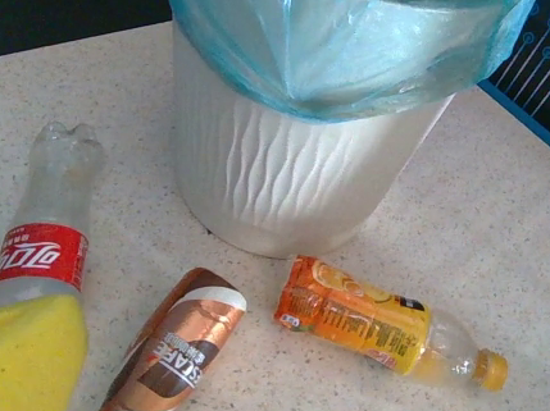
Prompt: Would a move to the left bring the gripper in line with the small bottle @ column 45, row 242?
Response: Yes.

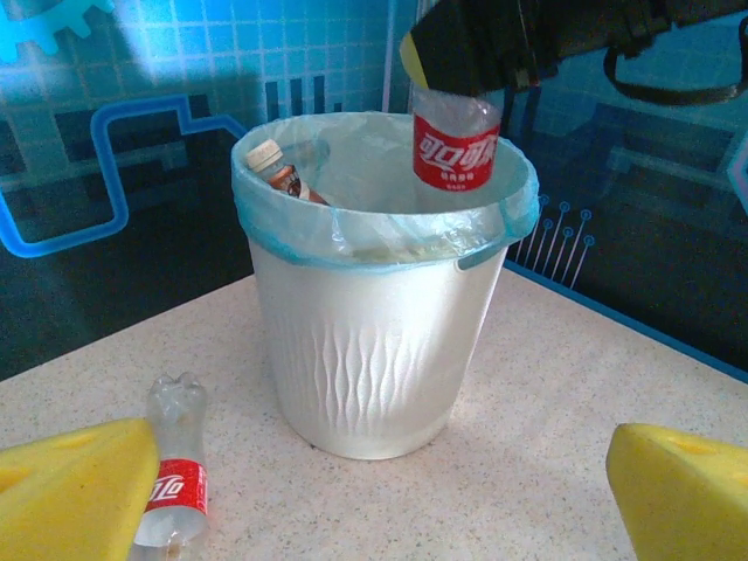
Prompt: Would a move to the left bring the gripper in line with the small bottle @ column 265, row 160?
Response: Yes.

